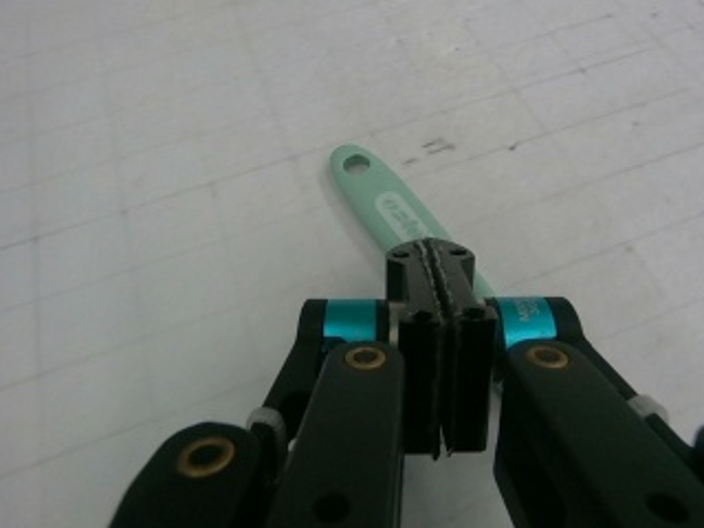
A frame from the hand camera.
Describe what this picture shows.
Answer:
A black robotic gripper with teal accents is positioned over a light-coloured handled utensil lying on a whitish surface marked with faint lines.
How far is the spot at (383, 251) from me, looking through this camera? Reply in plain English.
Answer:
11.9cm.
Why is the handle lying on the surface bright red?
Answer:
The handle is actually mint green, not red.
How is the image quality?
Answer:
Slightly soft and grainy, with dull lighting.
